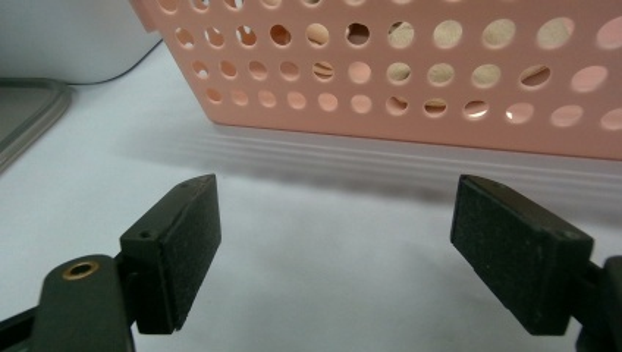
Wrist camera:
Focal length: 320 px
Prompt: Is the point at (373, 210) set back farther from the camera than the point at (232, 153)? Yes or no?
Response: no

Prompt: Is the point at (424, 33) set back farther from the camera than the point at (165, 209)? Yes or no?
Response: yes

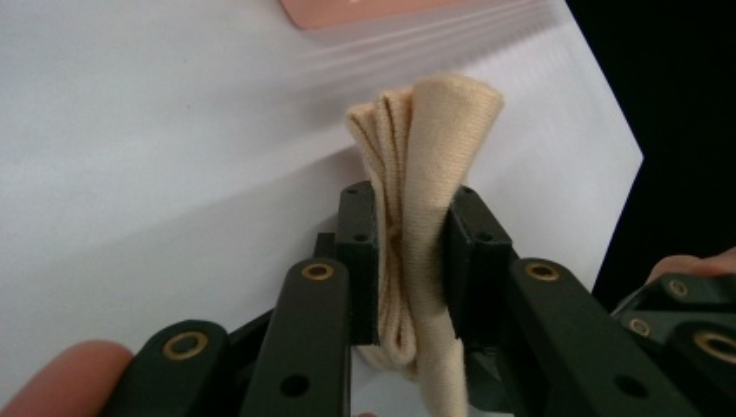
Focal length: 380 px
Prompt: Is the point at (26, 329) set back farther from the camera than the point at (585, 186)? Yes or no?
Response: no

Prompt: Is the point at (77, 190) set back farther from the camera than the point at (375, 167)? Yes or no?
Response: no

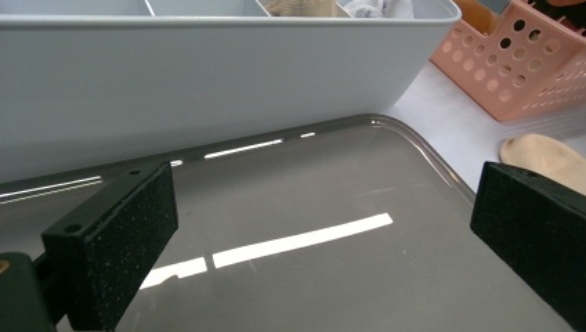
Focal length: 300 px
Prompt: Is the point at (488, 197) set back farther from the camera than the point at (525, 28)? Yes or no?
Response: no

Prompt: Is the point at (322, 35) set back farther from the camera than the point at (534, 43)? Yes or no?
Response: no

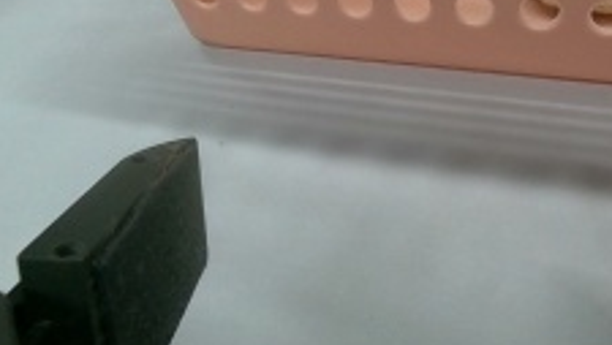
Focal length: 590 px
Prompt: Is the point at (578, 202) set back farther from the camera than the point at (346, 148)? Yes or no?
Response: no

